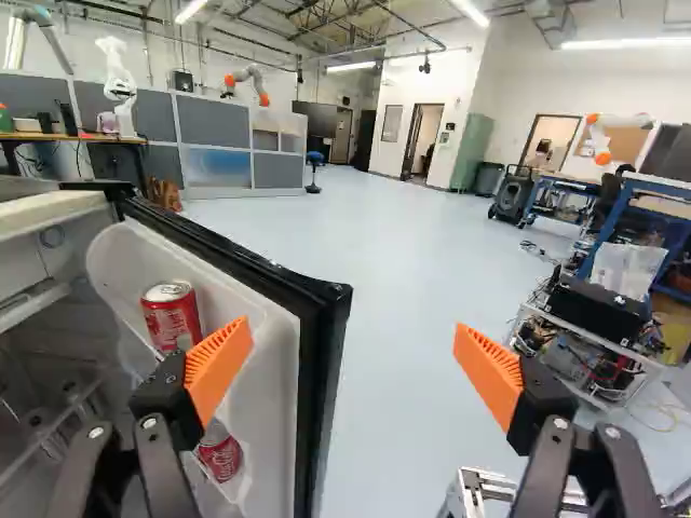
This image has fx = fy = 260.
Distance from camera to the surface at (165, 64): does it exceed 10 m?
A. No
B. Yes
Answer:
A
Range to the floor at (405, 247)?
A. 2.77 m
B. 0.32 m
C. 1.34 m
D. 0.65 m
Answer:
A
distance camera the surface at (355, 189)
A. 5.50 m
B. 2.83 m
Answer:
A
